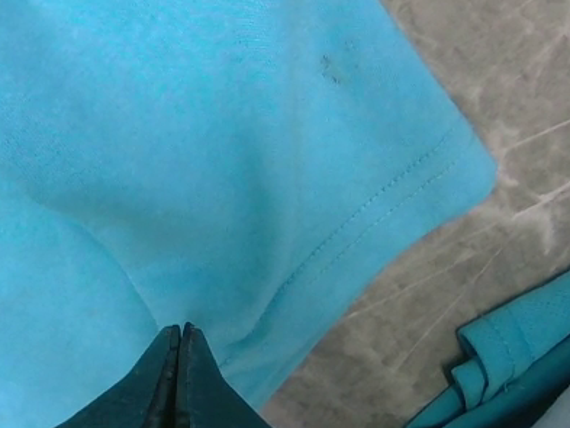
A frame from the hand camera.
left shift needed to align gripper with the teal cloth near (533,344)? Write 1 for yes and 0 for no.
0
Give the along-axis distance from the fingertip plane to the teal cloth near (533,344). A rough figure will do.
2 cm forward.
